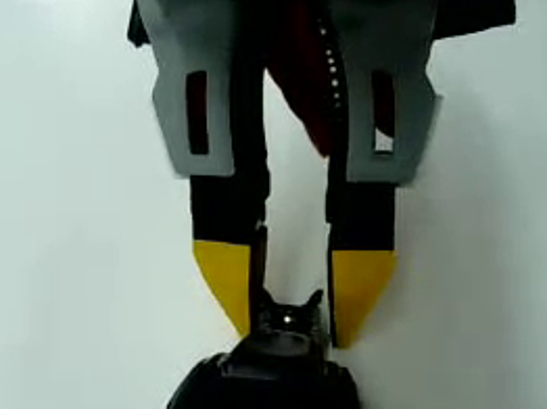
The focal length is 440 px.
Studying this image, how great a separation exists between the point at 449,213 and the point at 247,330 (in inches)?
4.50

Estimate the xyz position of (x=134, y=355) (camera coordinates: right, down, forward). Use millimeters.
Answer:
(-58, 63, 172)

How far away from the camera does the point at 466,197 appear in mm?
212

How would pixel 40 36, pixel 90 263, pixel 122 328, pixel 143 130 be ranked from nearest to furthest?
pixel 122 328, pixel 90 263, pixel 143 130, pixel 40 36

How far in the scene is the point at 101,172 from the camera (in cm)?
24.5

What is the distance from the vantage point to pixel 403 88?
12.6 centimetres

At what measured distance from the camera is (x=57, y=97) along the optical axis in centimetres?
30.5

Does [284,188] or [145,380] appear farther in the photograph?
[284,188]

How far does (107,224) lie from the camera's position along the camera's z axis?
21.9 centimetres

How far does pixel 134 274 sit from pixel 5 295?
0.074 m

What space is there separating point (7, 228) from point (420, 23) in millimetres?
233

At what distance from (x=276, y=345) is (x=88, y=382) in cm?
11.1

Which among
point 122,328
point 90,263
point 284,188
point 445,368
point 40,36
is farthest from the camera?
point 40,36

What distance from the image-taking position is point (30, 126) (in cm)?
28.4

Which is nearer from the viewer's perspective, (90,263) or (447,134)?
(90,263)

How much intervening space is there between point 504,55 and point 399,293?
0.753ft

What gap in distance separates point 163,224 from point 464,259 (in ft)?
0.476

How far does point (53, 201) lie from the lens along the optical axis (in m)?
0.234

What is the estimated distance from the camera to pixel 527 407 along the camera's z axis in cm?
14.3

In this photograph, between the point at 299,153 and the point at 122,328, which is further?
the point at 299,153

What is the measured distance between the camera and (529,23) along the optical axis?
33.5cm

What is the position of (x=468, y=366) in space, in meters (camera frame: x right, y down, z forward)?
(0.079, 0.064, 0.158)

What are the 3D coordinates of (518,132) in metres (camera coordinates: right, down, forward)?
(0.150, -0.046, 0.241)
